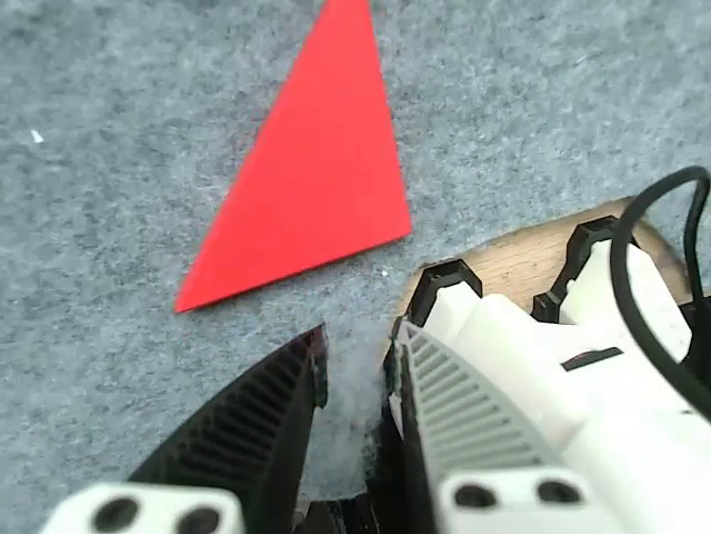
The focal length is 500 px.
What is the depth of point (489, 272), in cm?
16.8
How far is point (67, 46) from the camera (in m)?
0.106
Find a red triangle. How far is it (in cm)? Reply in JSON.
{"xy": [317, 195], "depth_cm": 13.3}
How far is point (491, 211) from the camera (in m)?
0.151
